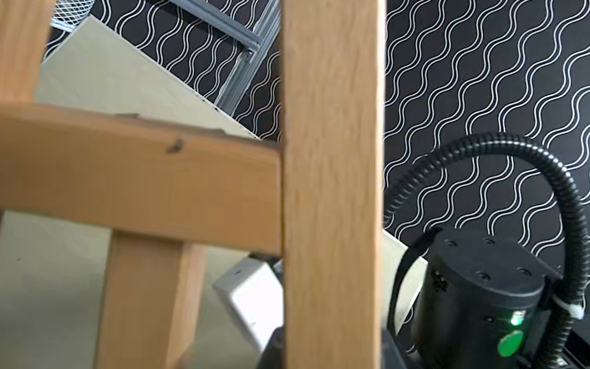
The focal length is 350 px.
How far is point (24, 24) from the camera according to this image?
88 mm

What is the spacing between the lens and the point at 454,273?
17.3 centimetres

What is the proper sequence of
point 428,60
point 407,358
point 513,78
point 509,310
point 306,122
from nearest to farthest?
point 306,122 → point 509,310 → point 407,358 → point 513,78 → point 428,60

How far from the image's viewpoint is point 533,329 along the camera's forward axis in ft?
0.57

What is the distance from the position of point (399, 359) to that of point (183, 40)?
753 millimetres

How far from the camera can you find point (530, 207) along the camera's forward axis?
0.59 metres

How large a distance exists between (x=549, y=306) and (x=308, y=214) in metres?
0.17

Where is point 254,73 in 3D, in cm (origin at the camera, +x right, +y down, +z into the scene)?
(-9.5, -26.3, 88.3)

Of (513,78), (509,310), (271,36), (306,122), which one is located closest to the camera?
(306,122)

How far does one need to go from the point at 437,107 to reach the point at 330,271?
2.222ft

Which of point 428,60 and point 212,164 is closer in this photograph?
point 212,164

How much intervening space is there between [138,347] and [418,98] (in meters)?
0.69

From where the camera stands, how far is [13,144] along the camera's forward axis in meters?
0.08

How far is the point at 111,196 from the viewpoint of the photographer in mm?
78

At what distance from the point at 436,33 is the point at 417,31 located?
0.04 meters

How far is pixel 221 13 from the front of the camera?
2.426 feet

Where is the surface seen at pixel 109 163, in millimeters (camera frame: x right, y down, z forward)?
(-37, -5, 77)

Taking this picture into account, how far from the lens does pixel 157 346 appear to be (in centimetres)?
8.7

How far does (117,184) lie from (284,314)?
4.2 cm

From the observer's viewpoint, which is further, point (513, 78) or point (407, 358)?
point (513, 78)

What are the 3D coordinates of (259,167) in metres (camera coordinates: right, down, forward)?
(-0.006, -0.004, 0.071)

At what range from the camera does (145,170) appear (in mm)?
76

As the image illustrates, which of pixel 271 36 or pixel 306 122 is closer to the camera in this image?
pixel 306 122
